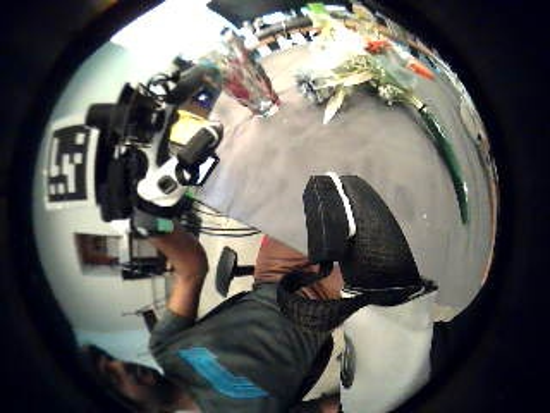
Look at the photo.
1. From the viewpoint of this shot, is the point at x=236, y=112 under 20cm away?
no
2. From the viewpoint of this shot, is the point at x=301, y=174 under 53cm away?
yes
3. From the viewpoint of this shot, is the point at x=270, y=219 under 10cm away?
no
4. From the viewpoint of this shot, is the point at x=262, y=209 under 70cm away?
yes
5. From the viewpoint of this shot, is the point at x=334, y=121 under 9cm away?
no
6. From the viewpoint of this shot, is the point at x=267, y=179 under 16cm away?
no
